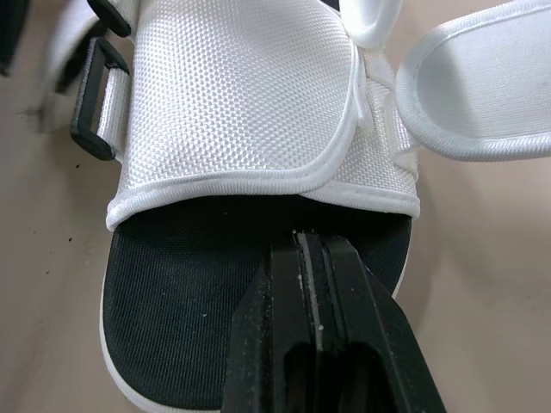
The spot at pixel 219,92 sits 83 mm from the camera.
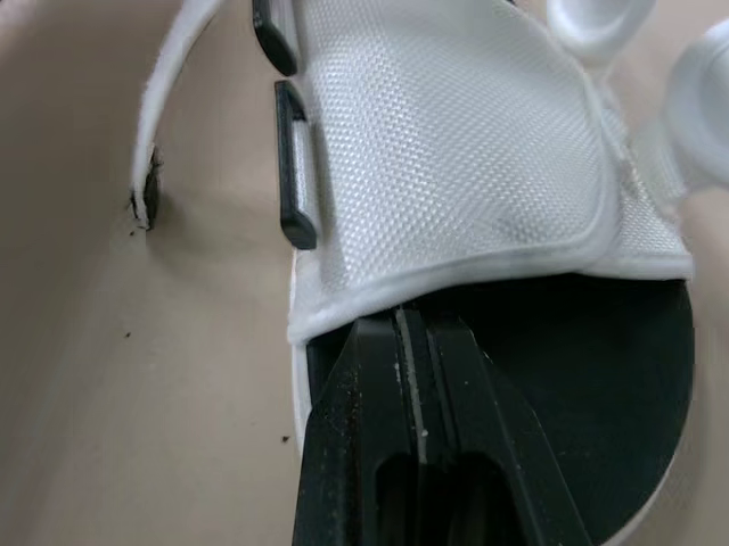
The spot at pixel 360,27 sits 101 mm from the camera.
